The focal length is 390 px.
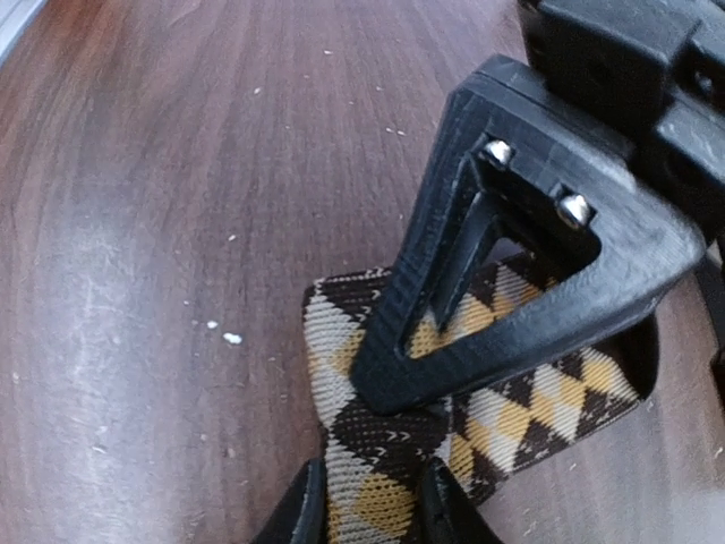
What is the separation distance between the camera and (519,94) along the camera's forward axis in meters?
0.075

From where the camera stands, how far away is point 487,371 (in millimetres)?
75

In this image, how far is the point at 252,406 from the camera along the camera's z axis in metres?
0.099

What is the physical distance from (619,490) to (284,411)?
0.151 m

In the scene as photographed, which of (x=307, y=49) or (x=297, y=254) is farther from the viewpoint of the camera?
(x=307, y=49)

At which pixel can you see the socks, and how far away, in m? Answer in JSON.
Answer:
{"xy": [534, 409], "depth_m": 0.118}

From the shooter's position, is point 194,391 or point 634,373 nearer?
point 194,391

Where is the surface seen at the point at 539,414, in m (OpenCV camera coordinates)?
(0.060, 0.050, 0.118)

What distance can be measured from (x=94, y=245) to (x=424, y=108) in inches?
6.04

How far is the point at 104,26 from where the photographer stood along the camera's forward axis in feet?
0.435

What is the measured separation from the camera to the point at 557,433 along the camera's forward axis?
0.118 metres

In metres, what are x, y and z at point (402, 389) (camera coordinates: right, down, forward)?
(0.008, 0.028, 0.088)

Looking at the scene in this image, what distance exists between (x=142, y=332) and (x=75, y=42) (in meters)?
0.150

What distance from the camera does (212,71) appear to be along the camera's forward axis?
14.1cm

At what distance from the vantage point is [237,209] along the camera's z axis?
0.121 m

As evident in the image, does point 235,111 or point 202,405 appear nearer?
point 202,405

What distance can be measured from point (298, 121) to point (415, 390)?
0.367 ft

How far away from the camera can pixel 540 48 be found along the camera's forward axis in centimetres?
7.0
